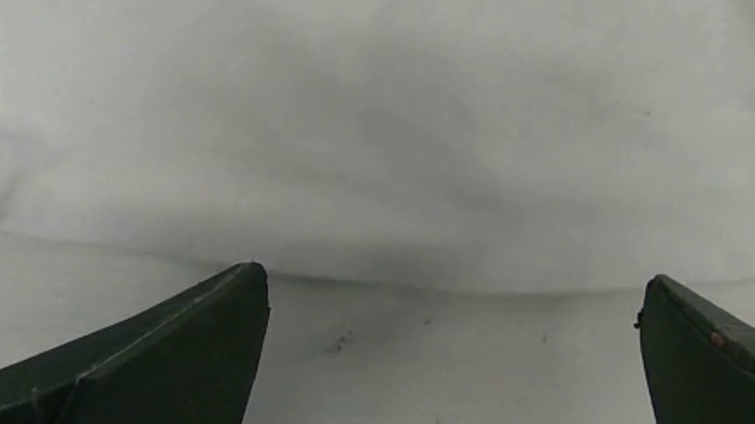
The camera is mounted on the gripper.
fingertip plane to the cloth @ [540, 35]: 60 mm
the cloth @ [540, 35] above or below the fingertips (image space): above
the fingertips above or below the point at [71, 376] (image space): above
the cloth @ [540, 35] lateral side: right
